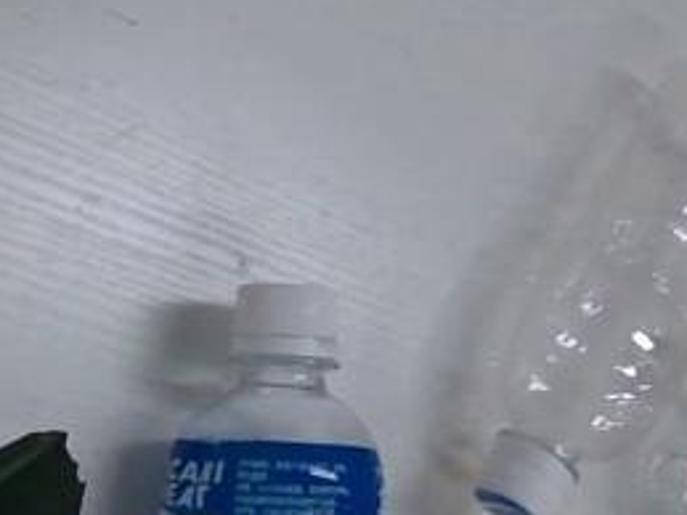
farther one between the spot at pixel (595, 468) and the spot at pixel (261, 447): The spot at pixel (595, 468)
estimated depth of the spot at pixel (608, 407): 41.7 centimetres
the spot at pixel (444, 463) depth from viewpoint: 37.2 centimetres
